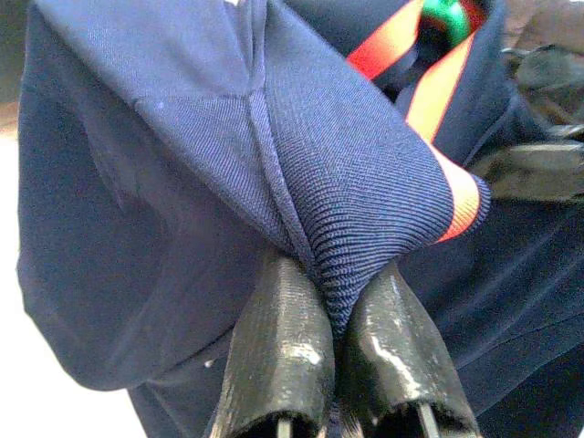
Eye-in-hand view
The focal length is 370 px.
Say the depth of the spot at pixel (316, 150).
3.1 inches
depth of the spot at pixel (261, 41)
3.9 inches
How far is the spot at pixel (356, 173) from me, looking through this camera?
3.0 inches
What's the depth of the spot at pixel (345, 360) in this frame?
2.4 inches
I want to know how far the spot at pixel (415, 322) is from the camera.
2.4 inches
